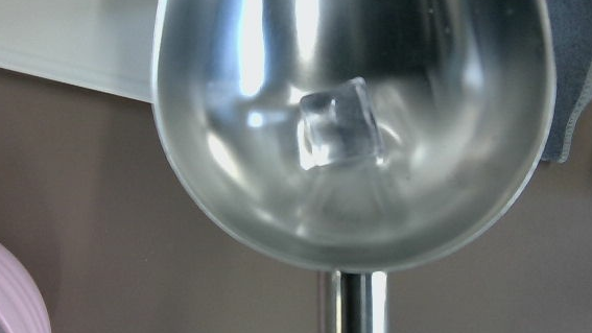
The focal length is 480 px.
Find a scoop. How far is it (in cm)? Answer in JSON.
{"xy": [353, 88], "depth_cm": 15.4}
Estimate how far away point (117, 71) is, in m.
0.31
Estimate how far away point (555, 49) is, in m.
0.31
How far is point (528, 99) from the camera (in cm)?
13.8
